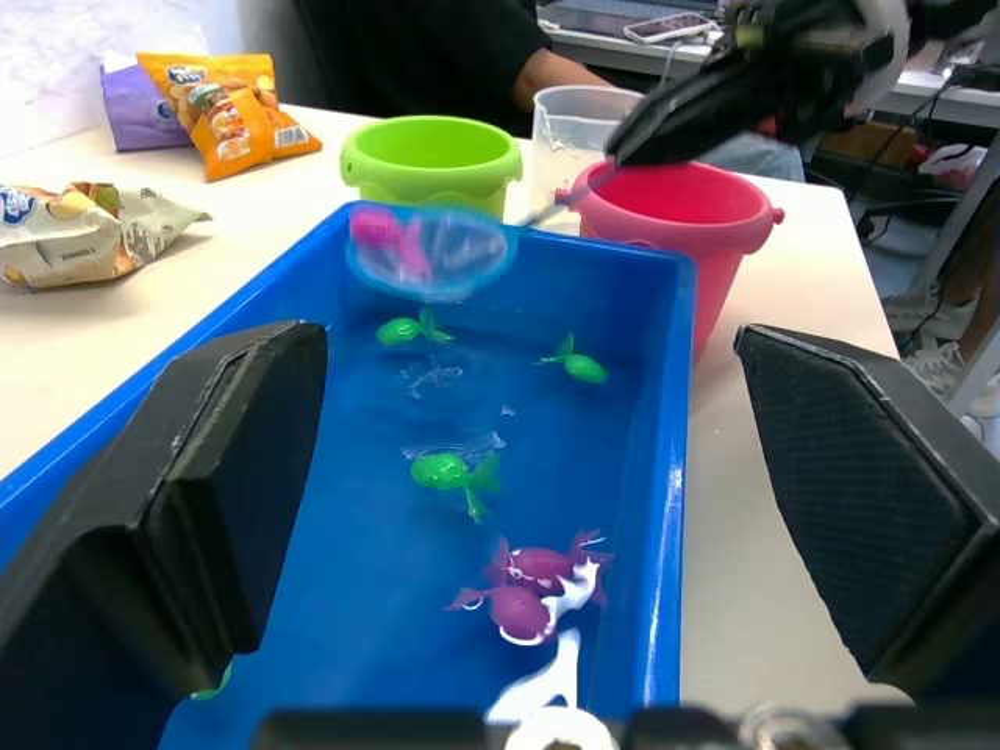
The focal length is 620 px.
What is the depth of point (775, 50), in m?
0.246
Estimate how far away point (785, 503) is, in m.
0.089
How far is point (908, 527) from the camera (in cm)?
6.1
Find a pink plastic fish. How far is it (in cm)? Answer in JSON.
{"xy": [536, 569], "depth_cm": 21.9}
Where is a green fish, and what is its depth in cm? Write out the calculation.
Location: (442, 472)
Opposite edges: (425, 486), (496, 489)
Size in the image = sqrt((496 - 425)^2 + (489 - 486)^2) = 71 px
Actual size: about 3.0 cm
Distance = focal length * actual size / size in the image = 620 * 3.0 / 71 = 26.2 cm
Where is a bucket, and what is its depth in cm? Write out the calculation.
Location: (377, 163)
Opposite edges: (343, 149), (521, 174)
Size in the image = sqrt((521 - 343)^2 + (174 - 149)^2) = 180 px
Actual size: about 10.7 cm
Distance = focal length * actual size / size in the image = 620 * 10.7 / 180 = 36.9 cm
